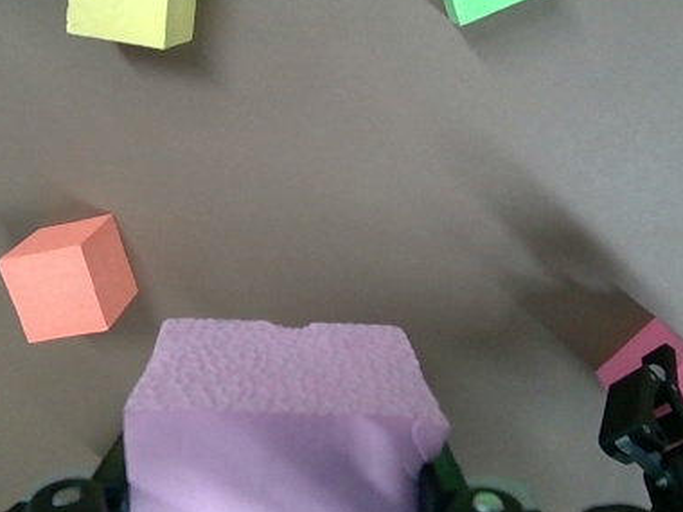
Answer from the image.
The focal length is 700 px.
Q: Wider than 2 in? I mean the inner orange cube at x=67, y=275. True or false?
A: True
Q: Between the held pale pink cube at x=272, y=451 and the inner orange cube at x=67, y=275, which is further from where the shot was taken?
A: Looks like the inner orange cube.
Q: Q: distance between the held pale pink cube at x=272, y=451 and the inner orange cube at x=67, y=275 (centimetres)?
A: ~36.2 cm
